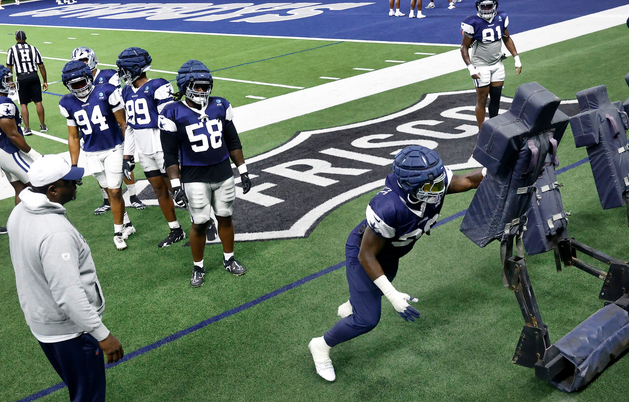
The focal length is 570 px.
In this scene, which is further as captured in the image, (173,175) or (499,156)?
(173,175)

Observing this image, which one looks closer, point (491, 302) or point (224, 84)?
point (491, 302)

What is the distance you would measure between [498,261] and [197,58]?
15.1 metres

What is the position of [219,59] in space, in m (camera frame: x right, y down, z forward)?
(-3.04, -4.56, 18.25)

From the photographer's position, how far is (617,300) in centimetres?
459

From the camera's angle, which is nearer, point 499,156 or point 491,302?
point 499,156

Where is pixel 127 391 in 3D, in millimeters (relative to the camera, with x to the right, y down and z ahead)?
(-1505, 1537, 4575)

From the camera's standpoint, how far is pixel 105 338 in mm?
3448

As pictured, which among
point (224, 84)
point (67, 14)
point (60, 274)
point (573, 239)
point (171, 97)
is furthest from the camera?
point (67, 14)

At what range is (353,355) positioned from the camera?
4.78m

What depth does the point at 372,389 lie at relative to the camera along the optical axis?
4.35 m

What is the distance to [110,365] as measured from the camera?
16.2 ft

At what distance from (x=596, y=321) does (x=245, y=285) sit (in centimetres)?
331

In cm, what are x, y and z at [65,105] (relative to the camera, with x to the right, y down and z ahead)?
(-294, -113, 670)

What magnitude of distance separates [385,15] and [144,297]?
20.1 metres

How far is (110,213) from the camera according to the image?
813 centimetres

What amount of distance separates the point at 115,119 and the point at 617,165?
5.54 m

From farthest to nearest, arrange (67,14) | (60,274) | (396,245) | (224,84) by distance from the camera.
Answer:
1. (67,14)
2. (224,84)
3. (396,245)
4. (60,274)

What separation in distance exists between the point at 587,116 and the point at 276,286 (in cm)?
337

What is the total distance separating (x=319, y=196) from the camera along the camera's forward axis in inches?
308

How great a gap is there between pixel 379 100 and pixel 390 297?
348 inches

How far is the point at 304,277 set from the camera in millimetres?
5938

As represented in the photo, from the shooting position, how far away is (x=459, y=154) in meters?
8.73
